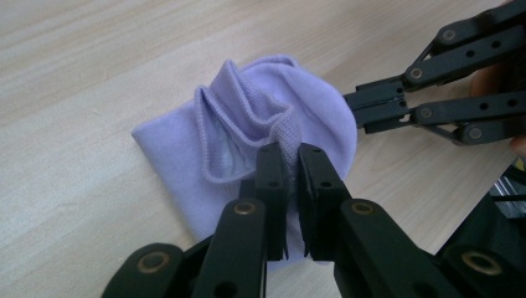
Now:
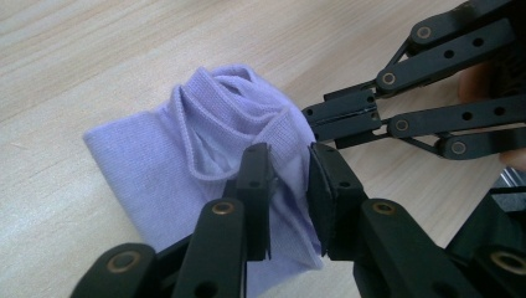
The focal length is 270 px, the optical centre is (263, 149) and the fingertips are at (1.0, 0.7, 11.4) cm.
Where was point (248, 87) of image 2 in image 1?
[294, 73]
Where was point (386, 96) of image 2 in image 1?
[411, 89]
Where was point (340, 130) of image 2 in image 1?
[370, 116]
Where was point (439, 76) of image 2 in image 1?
[459, 73]
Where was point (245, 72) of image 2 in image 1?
[287, 61]
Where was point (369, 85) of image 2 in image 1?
[397, 79]
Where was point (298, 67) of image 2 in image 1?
[331, 62]
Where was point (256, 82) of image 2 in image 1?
[299, 70]
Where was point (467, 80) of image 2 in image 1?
[481, 80]
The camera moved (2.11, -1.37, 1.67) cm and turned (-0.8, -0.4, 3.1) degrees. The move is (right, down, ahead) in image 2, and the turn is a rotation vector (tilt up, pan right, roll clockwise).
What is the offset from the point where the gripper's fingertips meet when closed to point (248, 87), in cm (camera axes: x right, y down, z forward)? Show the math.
Same point in image 1: (294, 73)
Lens distortion: small
Without the rotation = (294, 73) rotated by (0.8, 0.4, -3.1) degrees = (292, 67)
Parallax in x = 292 - 248 = 44 px
Pixels from centre = 292 - 263 = 29 px
Depth = (focal length * move right - pixels from centre * move ahead) / parallax = (270 * 2.11 - 29 * 1.67) / 44 = (569.7 - 48.43) / 44 = 521.27 / 44 = 11.8 cm
Right of the camera = (x - centre x) * depth / focal length = (248 - 263) * 11.8 / 270 = -0.7 cm
Down from the camera = (y - centre y) * depth / focal length = (87 - 149) * 11.8 / 270 = -2.7 cm
Offset = (right, down, depth) - fingertips = (-0.7, -2.7, 11.8) - (1.0, 0.7, 11.4) = (-1.7, -3.4, 0.4) cm
Would the fingertips close on that exact spot? no
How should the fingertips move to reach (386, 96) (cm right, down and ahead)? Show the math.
Same point in image 1: (411, 89)
Lens distortion: small
Without the rotation = (411, 89) rotated by (0.8, 0.4, -3.1) degrees = (410, 77)
Parallax in x = 410 - 386 = 24 px
Pixels from centre = 410 - 263 = 147 px
Depth = (focal length * move right - pixels from centre * move ahead) / parallax = (270 * 2.11 - 147 * 1.67) / 24 = (569.7 - 245.49) / 24 = 324.21 / 24 = 13.5 cm
Right of the camera = (x - centre x) * depth / focal length = (386 - 263) * 13.5 / 270 = 6.2 cm
Down from the camera = (y - centre y) * depth / focal length = (96 - 149) * 13.5 / 270 = -2.6 cm
Offset = (right, down, depth) - fingertips = (6.2, -2.6, 13.5) - (1.0, 0.7, 11.4) = (5.2, -3.3, 2.1) cm
Would the fingertips close on that exact spot? no
